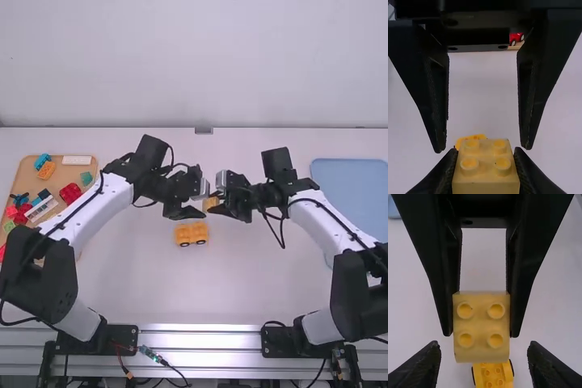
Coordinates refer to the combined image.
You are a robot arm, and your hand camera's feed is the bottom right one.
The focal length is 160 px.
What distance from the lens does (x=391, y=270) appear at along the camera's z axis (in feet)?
1.119

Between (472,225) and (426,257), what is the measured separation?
6.0cm

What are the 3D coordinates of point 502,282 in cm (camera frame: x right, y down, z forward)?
(3.6, -1.8, 32.4)

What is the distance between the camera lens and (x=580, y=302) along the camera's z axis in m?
0.302

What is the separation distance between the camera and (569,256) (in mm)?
351

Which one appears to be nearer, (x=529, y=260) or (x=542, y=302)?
(x=529, y=260)

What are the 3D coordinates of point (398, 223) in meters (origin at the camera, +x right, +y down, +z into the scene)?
(-0.226, -0.176, 0.406)

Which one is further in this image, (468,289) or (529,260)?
(468,289)

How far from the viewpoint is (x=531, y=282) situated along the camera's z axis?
75 mm

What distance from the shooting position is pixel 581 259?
0.346m

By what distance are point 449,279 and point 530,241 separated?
4.1cm

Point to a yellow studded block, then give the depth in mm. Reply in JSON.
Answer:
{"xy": [481, 329], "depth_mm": 85}

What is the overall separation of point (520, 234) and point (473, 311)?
0.043 meters

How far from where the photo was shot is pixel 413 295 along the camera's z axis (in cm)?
31.4

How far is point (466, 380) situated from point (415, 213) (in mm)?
252

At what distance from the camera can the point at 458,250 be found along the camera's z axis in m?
0.110

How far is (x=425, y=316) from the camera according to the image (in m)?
0.294

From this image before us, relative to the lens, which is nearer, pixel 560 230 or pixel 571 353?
pixel 571 353
